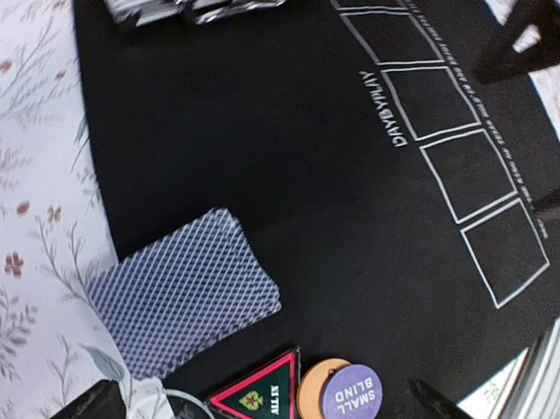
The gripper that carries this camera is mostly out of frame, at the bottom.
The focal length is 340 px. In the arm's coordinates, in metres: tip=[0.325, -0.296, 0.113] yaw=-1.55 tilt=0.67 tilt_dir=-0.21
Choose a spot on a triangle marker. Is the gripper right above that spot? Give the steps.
Triangle marker: pixel (268, 399)
Spot straight below the gripper: (229, 352)
Offset right in the picture: about 0.023 m
Offset up in the picture: about -0.030 m
Picture right, in the arm's axes = (cos(yaw), sin(yaw)) = (cos(-1.55), sin(-1.55)) = (0.021, -1.000)
Picture up, in the arm's axes = (-sin(yaw), cos(yaw)) = (1.000, 0.021)
Move = offset right * picture right + offset up * picture up = 0.023 * (0.021, -1.000) + (-0.030) * (1.000, 0.021) = (-0.030, -0.024) m
Target = tip + move = (0.325, -0.296) + (-0.030, -0.024) = (0.295, -0.320) m
Distance to move = sqrt((-0.030)^2 + (-0.024)^2) = 0.038 m
Lined up (within 0.02 m)? 0.038 >= 0.02, so no
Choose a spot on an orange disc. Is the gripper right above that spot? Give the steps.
Orange disc: pixel (309, 392)
Spot straight below the gripper: (229, 352)
Offset right in the picture: about 0.047 m
Offset up in the picture: about -0.025 m
Picture right, in the arm's axes = (cos(yaw), sin(yaw)) = (cos(-1.55), sin(-1.55)) = (0.021, -1.000)
Picture up, in the arm's axes = (-sin(yaw), cos(yaw)) = (1.000, 0.021)
Move = offset right * picture right + offset up * picture up = 0.047 * (0.021, -1.000) + (-0.025) * (1.000, 0.021) = (-0.024, -0.048) m
Target = tip + move = (0.325, -0.296) + (-0.024, -0.048) = (0.301, -0.344) m
Distance to move = sqrt((-0.024)^2 + (-0.048)^2) = 0.054 m
Lined up (within 0.02 m)? 0.054 >= 0.02, so no
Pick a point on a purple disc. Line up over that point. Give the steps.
Purple disc: pixel (352, 396)
Spot straight below the gripper: (229, 352)
Offset right in the picture: about 0.076 m
Offset up in the picture: about -0.032 m
Picture right, in the arm's axes = (cos(yaw), sin(yaw)) = (cos(-1.55), sin(-1.55)) = (0.021, -1.000)
Picture up, in the arm's axes = (-sin(yaw), cos(yaw)) = (1.000, 0.021)
Move = offset right * picture right + offset up * picture up = 0.076 * (0.021, -1.000) + (-0.032) * (1.000, 0.021) = (-0.030, -0.077) m
Target = tip + move = (0.325, -0.296) + (-0.030, -0.077) = (0.295, -0.373) m
Distance to move = sqrt((-0.030)^2 + (-0.077)^2) = 0.083 m
Lined up before the move (within 0.02 m)? 0.083 >= 0.02, so no
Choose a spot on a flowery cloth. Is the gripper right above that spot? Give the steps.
Flowery cloth: pixel (6, 197)
Spot straight below the gripper: (229, 352)
Offset right in the picture: about -0.162 m
Offset up in the picture: about 0.096 m
Picture right, in the arm's axes = (cos(yaw), sin(yaw)) = (cos(-1.55), sin(-1.55)) = (0.021, -1.000)
Picture up, in the arm's axes = (-sin(yaw), cos(yaw)) = (1.000, 0.021)
Move = offset right * picture right + offset up * picture up = -0.162 * (0.021, -1.000) + 0.096 * (1.000, 0.021) = (0.093, 0.164) m
Target = tip + move = (0.325, -0.296) + (0.093, 0.164) = (0.418, -0.132) m
Distance to move = sqrt(0.093^2 + 0.164^2) = 0.189 m
Lined up (within 0.02 m)? 0.189 >= 0.02, so no
